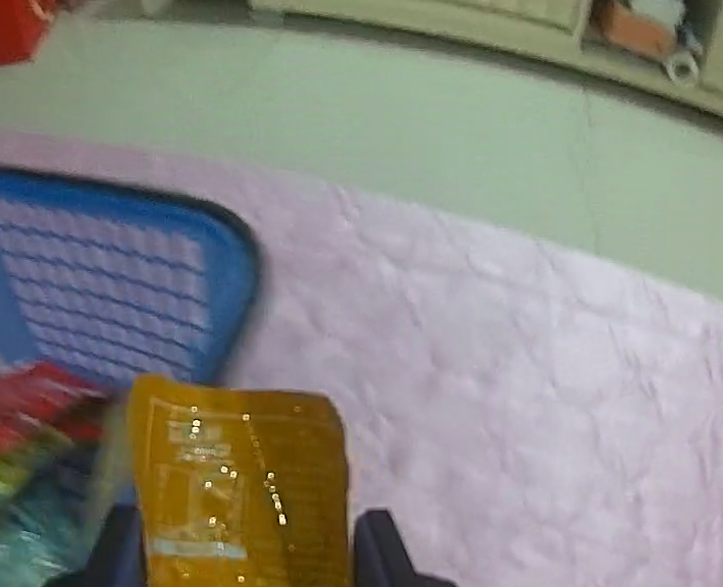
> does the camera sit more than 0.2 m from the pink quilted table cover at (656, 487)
yes
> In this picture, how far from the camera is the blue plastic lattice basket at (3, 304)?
The camera is 0.279 m from the blue plastic lattice basket at (3, 304).
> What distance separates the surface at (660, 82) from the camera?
1.313 m, roughly.
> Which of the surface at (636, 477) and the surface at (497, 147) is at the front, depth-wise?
Going with the surface at (636, 477).
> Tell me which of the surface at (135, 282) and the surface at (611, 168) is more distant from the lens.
The surface at (611, 168) sits farther back.
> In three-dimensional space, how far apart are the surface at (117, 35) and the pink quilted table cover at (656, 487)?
Close to 1.583 m.
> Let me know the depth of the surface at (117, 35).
Depth: 1.441 m.
